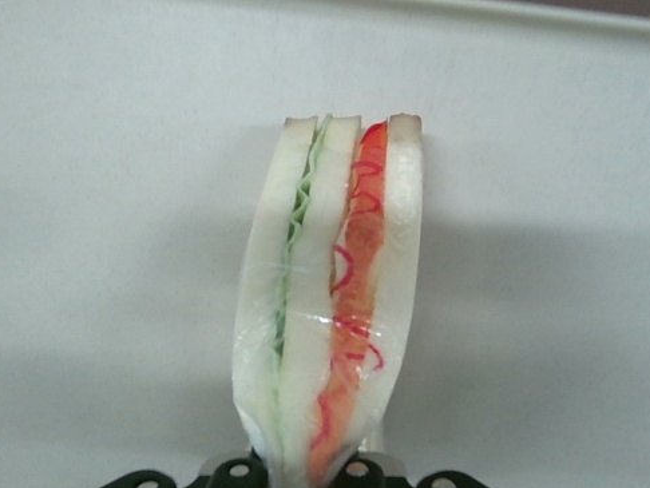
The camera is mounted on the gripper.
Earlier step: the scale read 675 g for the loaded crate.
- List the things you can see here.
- Wrapped sandwich, black gripper parts, pale surface
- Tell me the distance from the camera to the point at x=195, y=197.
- Maybe 208 mm.
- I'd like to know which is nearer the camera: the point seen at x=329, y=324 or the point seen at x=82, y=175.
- Should be the point seen at x=329, y=324.
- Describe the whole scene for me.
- A sandwich in clear plastic wrap is seen edge-on, with white bread, a green leafy layer and an orange-red filling with thin red strands. Black gripper parts are at the bottom of the view, by the narrow end of the sandwich. Behind it is a plain, pale surface with soft shadows.
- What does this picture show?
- It shows a plastic-wrapped sandwich with green and orange-red fillings at the end of a black gripper, against a pale background.
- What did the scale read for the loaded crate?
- The scale read 675 g.
